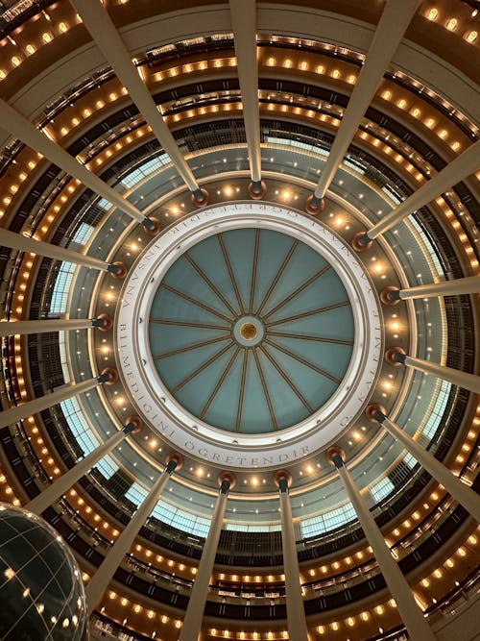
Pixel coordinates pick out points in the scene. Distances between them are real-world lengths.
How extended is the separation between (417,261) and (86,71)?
17.8 metres

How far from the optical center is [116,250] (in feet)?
76.8

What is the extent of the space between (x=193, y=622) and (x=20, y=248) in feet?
52.0

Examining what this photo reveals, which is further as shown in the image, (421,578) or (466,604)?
(421,578)

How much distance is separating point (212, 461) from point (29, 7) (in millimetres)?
24250

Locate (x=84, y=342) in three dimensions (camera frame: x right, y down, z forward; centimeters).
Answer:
(-995, 142, 2416)

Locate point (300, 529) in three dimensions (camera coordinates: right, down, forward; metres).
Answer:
(3.96, 13.54, 24.45)

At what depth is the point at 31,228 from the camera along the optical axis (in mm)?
18281

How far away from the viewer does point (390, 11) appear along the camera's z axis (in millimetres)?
9758

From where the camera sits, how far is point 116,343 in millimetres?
24625

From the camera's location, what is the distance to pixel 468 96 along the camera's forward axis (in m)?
12.2

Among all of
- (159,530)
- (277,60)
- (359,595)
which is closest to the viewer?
(277,60)

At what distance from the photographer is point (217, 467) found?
82.9 ft

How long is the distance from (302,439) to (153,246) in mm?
16396

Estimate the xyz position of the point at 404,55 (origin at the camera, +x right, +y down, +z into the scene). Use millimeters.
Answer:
(5417, -8718, 12383)

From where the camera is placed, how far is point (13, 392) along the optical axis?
2062cm

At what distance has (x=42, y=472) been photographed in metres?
21.4

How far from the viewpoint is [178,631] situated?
1897cm

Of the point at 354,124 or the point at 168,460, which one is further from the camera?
the point at 168,460

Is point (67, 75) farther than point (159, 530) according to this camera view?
No

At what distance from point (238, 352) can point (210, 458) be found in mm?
8142

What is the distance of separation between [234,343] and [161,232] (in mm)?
10389

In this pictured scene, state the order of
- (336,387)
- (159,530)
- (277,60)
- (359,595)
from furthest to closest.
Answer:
1. (336,387)
2. (159,530)
3. (359,595)
4. (277,60)
